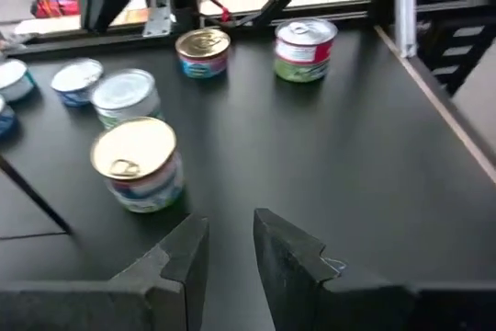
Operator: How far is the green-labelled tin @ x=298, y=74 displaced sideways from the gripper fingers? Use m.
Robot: right 0.131m
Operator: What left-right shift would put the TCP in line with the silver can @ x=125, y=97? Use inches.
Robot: left 4.4in
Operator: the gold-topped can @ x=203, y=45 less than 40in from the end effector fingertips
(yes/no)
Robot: yes
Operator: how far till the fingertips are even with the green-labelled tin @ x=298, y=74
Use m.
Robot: about 0.375m
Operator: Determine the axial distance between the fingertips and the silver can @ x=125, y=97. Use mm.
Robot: about 293mm
